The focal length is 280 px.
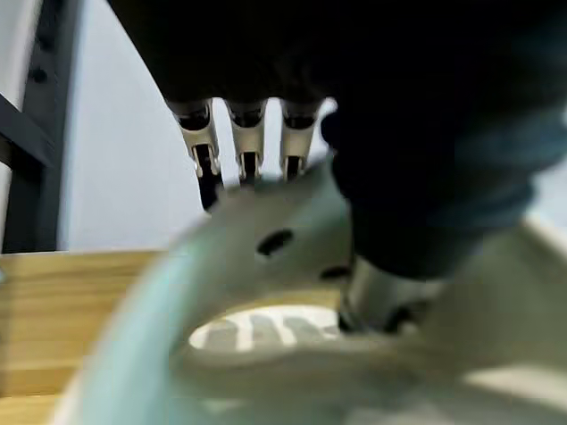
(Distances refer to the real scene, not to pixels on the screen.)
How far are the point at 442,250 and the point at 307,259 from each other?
44 mm

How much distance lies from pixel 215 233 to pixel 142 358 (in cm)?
5.1

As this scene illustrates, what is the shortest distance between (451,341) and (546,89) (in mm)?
78

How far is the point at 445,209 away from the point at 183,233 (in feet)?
0.511

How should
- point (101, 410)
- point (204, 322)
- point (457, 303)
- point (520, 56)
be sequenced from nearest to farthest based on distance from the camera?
point (520, 56) → point (101, 410) → point (457, 303) → point (204, 322)

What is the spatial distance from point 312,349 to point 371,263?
0.195 feet

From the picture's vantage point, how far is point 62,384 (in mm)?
91

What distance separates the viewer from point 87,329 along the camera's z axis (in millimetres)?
101

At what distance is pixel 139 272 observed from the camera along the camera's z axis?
0.118 m

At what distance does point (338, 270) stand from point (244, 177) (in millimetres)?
77

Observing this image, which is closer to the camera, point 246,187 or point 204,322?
point 246,187

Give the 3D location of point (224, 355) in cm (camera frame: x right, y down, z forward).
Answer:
(-2.5, 6.0, 11.2)

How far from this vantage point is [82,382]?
3.08 inches

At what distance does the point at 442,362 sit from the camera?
8.6 centimetres

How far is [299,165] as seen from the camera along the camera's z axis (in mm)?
123

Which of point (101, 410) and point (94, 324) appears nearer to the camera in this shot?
point (101, 410)

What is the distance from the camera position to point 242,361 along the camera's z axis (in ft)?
0.365

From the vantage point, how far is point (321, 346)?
0.088m

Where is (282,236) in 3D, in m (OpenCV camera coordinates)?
(0.000, 0.008, 0.091)

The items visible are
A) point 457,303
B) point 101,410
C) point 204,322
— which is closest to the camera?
point 101,410

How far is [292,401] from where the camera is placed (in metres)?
0.081

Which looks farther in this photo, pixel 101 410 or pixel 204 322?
pixel 204 322

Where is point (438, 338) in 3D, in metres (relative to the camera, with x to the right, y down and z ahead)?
(0.051, 0.042, 0.088)
